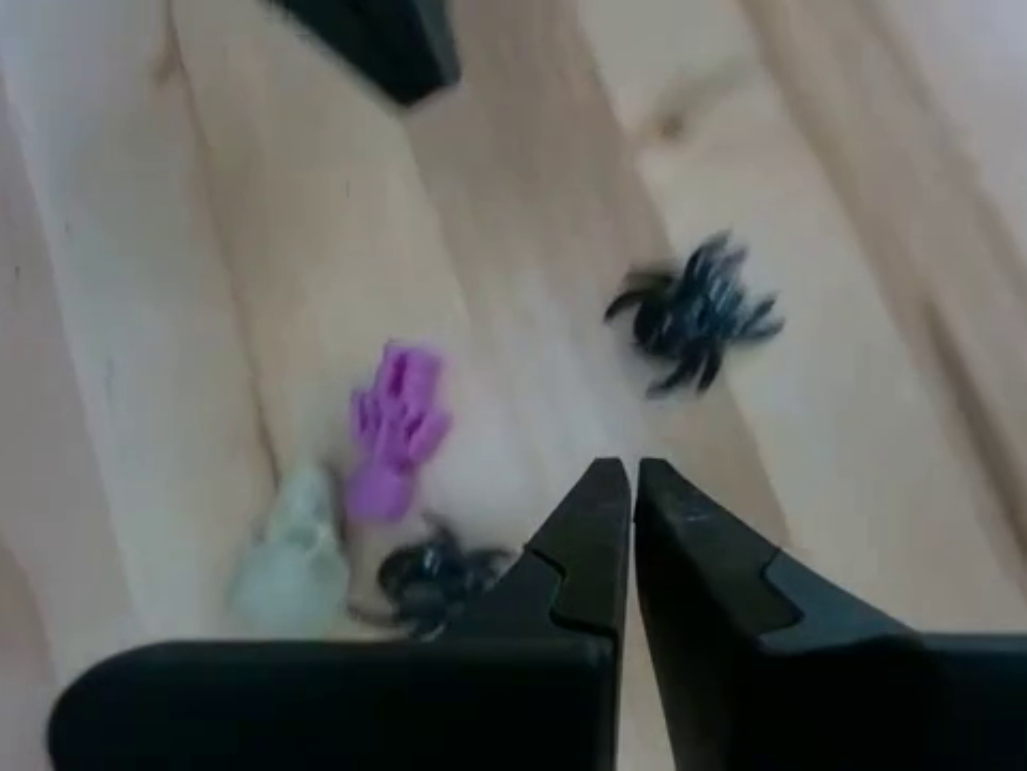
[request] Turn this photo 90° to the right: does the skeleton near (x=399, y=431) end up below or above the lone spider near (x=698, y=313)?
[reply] above
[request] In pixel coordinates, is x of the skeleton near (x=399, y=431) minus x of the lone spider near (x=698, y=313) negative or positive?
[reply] negative
